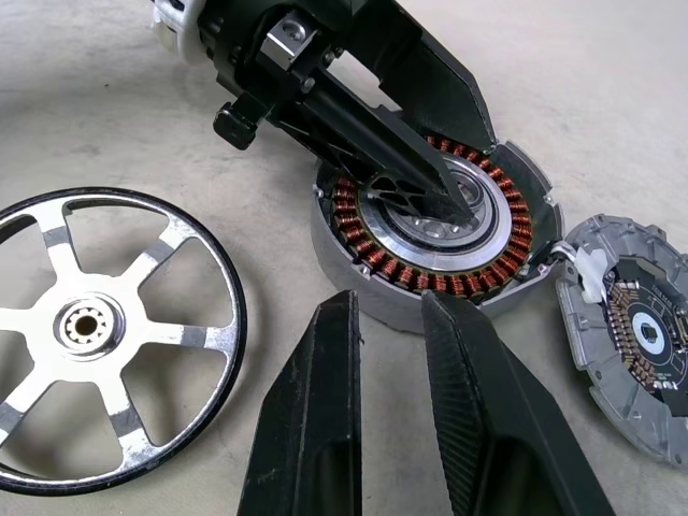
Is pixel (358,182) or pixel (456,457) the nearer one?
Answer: pixel (456,457)
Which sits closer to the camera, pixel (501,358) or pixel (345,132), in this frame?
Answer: pixel (501,358)
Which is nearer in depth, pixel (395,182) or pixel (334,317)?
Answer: pixel (334,317)
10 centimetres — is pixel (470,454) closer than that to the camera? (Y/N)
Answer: Y
